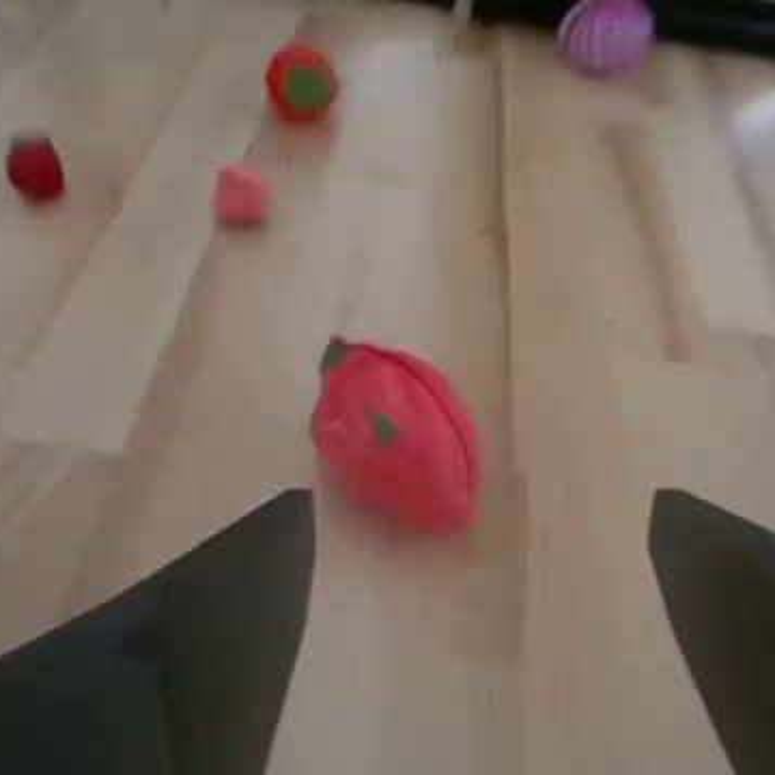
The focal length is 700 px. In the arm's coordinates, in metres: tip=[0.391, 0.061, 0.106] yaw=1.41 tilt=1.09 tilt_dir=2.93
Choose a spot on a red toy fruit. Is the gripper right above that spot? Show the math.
Red toy fruit: at (397, 438)
Spot straight below the gripper: (429, 733)
Error right in the image ≈ -0.013 m
Error up in the image ≈ 0.071 m
Image right, in the arm's axes = (cos(yaw), sin(yaw)) = (cos(1.41), sin(1.41)) = (0.160, 0.987)
Image up, in the arm's axes = (-sin(yaw), cos(yaw)) = (-0.987, 0.160)
Move = error right × image right + error up × image up = -0.013 × (0.160, 0.987) + 0.071 × (-0.987, 0.160) = (-0.072, -0.001) m
Target = tip + move = (0.391, 0.061) + (-0.072, -0.001) = (0.319, 0.060) m
Length of the move = √((-0.072)² + (-0.001)²) = 0.072 m
Lined up (within 0.02 m)? 0.072 ≥ 0.02, so no
